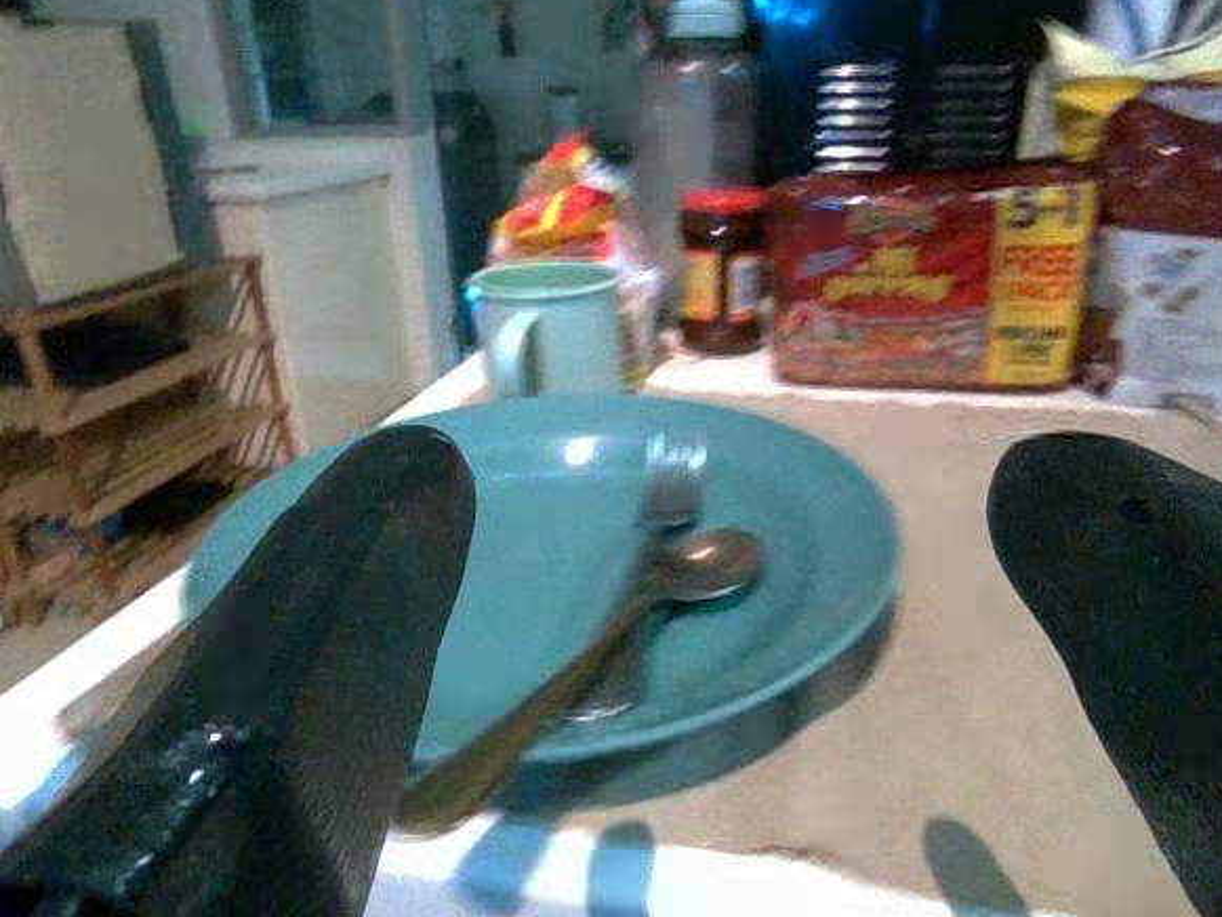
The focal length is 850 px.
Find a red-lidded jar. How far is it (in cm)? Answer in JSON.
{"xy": [722, 217], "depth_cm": 54.6}
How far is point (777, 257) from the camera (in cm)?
50.3
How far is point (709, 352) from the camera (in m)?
0.570
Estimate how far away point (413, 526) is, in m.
0.083
